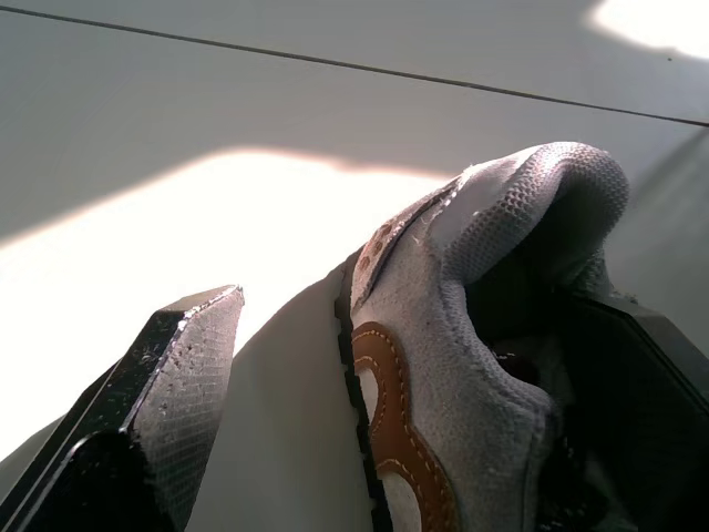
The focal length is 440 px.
A string stretched from the point at column 121, row 234 to the point at column 448, row 269 would measure 8.6 cm.
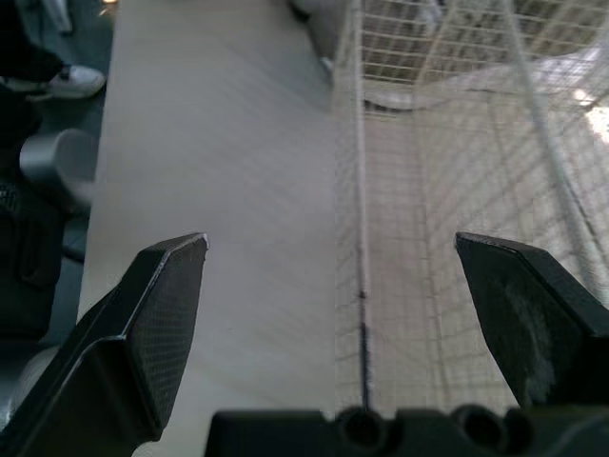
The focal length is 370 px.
A string stretched from the point at column 271, row 310 to the point at column 414, row 368 would measure 10.0 cm.
